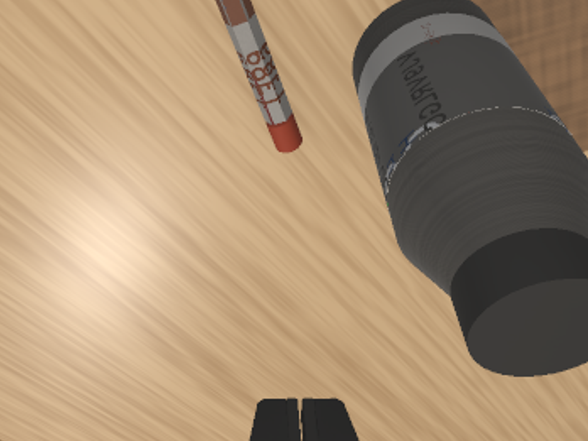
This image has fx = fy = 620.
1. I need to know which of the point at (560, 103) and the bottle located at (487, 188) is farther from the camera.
the point at (560, 103)
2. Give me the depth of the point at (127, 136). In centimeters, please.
21.7 cm
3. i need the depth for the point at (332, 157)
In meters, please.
0.230 m
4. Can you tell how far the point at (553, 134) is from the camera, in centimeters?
13.6 cm
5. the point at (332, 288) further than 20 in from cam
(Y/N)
N
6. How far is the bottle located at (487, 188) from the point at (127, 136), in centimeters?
13.4 cm
